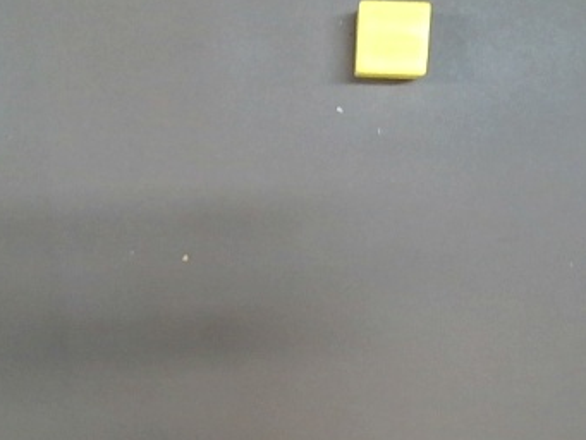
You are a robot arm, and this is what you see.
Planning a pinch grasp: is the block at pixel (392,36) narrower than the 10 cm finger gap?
Yes
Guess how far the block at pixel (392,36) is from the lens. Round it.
Around 46 cm
